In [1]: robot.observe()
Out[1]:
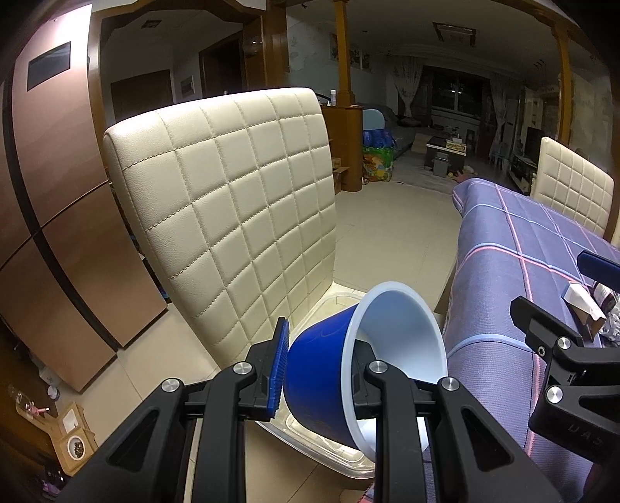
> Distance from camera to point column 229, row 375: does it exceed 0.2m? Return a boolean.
false
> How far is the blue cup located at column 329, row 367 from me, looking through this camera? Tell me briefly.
It's roughly 0.08m from the lens.
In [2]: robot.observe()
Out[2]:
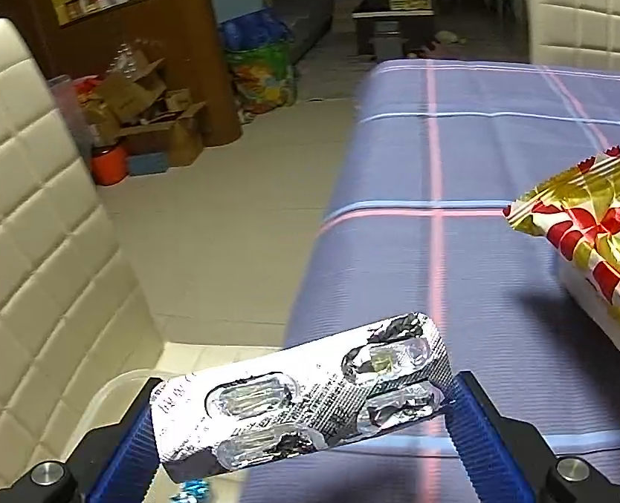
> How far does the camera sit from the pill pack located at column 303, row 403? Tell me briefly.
The pill pack located at column 303, row 403 sits about 0.10m away.
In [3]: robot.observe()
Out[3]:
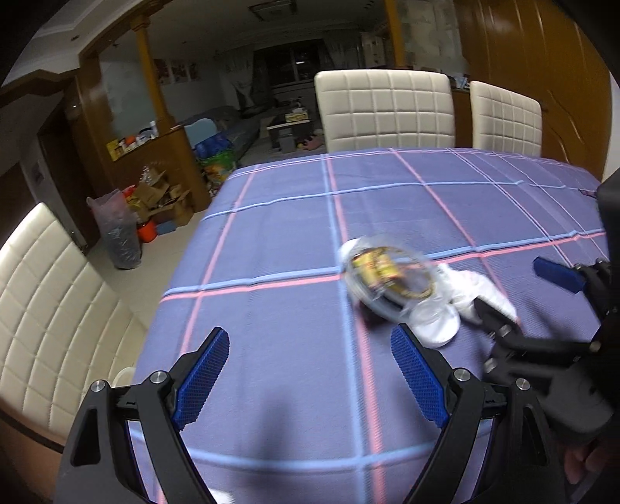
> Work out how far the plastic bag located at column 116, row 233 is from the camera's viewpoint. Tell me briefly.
Somewhere near 1.52m.
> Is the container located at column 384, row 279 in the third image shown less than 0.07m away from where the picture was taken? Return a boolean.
false
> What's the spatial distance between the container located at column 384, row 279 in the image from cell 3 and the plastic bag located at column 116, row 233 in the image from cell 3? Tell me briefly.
Roughly 2.19m.
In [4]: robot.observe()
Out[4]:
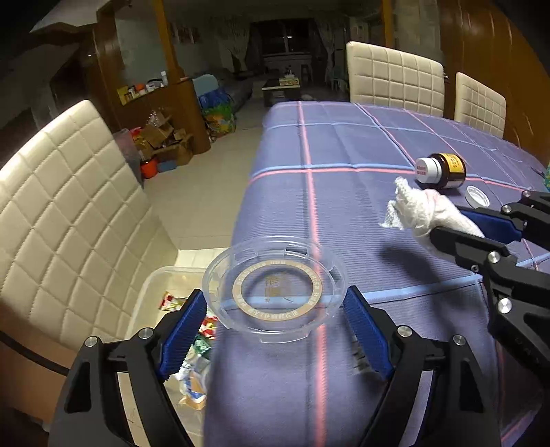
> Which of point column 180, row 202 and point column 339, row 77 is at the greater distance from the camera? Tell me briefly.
Point column 339, row 77 is farther.
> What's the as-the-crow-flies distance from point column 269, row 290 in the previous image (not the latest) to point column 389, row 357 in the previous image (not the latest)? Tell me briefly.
The distance is about 0.13m.
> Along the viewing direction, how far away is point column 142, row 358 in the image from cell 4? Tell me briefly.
I'd estimate 0.06m.
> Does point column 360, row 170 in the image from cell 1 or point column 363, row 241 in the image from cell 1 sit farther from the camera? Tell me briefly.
That would be point column 360, row 170 in the image from cell 1.
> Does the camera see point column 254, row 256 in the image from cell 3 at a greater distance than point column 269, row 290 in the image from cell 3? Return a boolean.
true
